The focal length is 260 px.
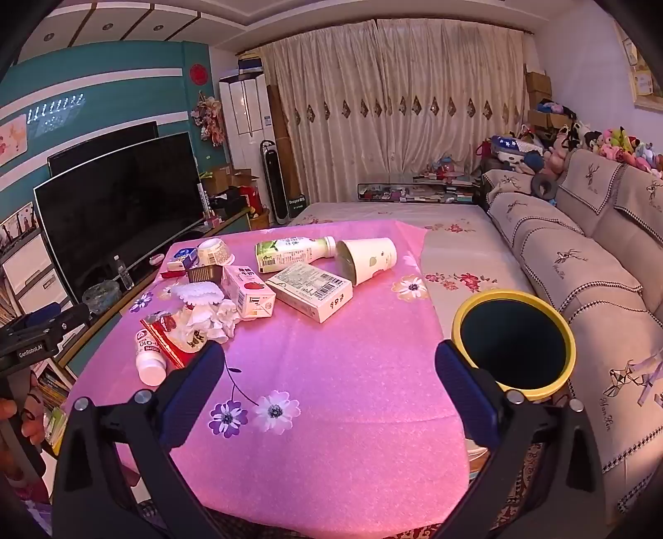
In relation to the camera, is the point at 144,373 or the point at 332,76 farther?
the point at 332,76

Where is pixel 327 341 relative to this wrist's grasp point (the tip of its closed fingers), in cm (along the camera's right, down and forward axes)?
(-0.4, 5.1, 18.6)

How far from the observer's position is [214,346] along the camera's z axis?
0.317 feet

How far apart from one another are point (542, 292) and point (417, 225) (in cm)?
112.7

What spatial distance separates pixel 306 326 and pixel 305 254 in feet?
0.521

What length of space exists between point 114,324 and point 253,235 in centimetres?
126.4

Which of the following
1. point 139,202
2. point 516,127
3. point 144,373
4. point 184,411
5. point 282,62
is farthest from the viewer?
point 282,62

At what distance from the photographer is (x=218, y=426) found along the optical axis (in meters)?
0.218

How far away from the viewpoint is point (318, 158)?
2.791 meters

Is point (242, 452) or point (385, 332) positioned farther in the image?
point (385, 332)

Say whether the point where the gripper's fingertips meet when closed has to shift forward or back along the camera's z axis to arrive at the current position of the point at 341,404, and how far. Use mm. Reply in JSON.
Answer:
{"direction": "forward", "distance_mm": 107}

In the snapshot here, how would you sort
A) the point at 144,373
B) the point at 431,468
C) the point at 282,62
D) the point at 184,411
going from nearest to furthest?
the point at 184,411, the point at 431,468, the point at 144,373, the point at 282,62

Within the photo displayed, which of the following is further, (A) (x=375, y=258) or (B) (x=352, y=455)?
(A) (x=375, y=258)

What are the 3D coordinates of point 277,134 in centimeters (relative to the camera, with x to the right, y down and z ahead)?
(-58.9, -154.6, 253.6)

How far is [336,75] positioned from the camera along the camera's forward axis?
2194 millimetres

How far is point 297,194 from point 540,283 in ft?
8.813

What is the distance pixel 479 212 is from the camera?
1973 mm

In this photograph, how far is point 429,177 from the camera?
2.404 meters

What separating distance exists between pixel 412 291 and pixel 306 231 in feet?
0.969

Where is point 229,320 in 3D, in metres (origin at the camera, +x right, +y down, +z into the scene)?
(-0.143, 0.069, 0.342)

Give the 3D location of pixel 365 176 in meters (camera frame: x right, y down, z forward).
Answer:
(0.421, -1.123, 2.812)

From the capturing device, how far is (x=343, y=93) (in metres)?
2.310

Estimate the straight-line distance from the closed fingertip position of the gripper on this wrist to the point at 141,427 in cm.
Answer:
9.9

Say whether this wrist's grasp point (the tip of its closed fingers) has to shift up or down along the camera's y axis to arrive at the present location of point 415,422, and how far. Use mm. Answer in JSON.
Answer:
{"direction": "down", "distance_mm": 108}

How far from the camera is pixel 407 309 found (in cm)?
34.3

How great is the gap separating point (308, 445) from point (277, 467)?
0.038 metres

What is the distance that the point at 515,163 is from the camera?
5.236 feet
